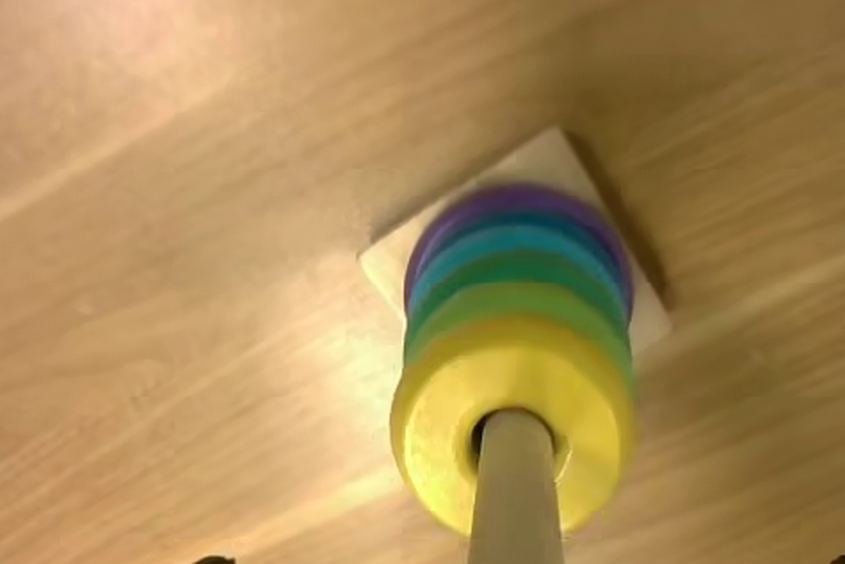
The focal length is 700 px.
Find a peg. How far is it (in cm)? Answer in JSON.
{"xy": [516, 538], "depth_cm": 10.0}
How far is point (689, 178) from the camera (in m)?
0.26
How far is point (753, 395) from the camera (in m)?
0.28
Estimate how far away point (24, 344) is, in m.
0.28
